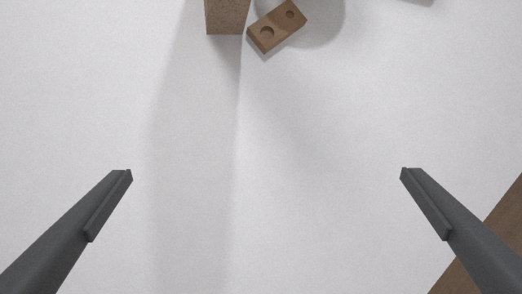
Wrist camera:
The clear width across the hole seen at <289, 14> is 0.011 m.
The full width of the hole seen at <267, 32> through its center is 0.017 m.
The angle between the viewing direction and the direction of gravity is 14°.
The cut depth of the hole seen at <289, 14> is 0.005 m.
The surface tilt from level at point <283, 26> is 0°.
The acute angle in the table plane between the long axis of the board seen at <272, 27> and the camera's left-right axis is 40°.
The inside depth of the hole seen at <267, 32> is 0.005 m.
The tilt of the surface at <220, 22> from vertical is 0°.
